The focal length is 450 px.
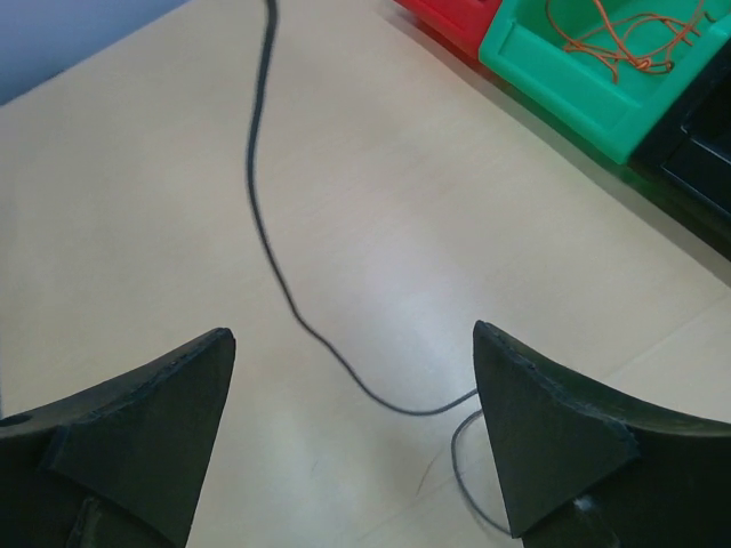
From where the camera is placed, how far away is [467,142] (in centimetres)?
30.1

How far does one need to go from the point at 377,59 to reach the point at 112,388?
33.6cm

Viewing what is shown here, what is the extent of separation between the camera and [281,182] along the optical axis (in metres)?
0.32

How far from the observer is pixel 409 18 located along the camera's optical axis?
14.67 inches

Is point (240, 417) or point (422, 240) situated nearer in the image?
point (240, 417)

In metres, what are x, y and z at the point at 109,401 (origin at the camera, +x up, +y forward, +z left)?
(-0.024, 0.085, 0.049)

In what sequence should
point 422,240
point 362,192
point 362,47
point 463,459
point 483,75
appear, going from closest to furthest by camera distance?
point 463,459 < point 422,240 < point 362,192 < point 483,75 < point 362,47

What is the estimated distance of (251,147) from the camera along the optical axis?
0.34 m

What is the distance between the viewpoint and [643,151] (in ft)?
0.75

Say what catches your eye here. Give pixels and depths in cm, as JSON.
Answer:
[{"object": "green bin", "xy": [571, 97], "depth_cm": 25.4}]

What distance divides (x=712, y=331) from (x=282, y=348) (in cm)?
22.2

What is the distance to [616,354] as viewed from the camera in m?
0.22

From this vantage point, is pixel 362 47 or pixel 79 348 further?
pixel 362 47

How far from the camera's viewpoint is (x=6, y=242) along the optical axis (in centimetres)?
35.6

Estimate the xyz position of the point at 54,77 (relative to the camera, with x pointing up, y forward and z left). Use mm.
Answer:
(208, 463, 325)

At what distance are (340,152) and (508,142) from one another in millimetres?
115

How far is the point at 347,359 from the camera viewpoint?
25.1cm

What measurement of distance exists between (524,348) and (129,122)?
402 millimetres
